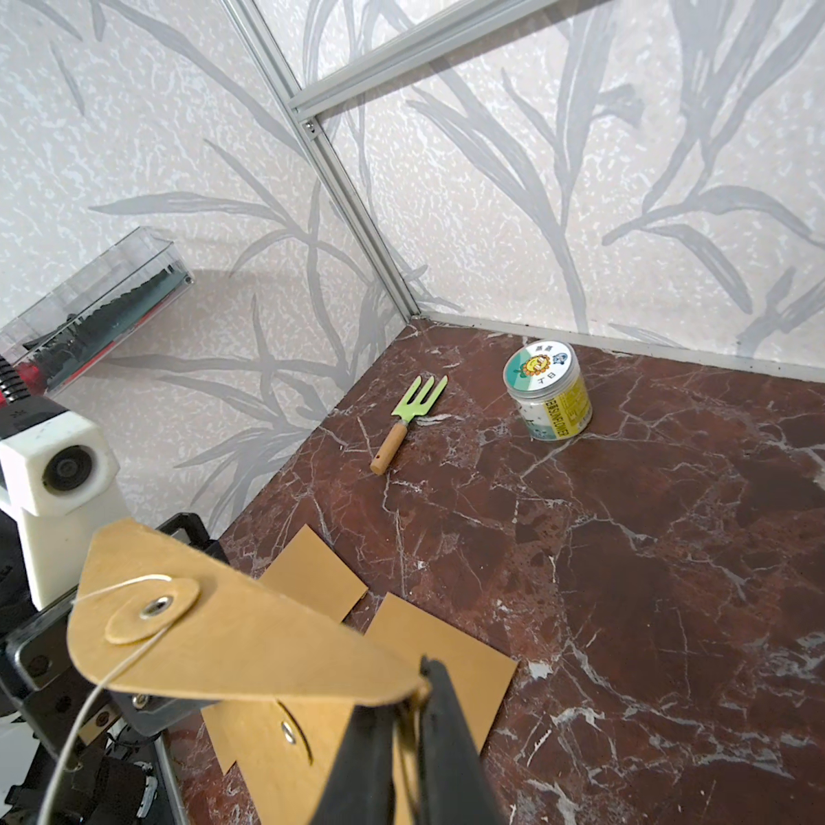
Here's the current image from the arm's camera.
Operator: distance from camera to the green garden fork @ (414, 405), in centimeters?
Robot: 73.5 centimetres
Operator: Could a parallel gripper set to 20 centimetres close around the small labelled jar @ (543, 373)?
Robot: yes
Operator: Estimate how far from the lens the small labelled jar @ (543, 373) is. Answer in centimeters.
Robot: 52.7 centimetres
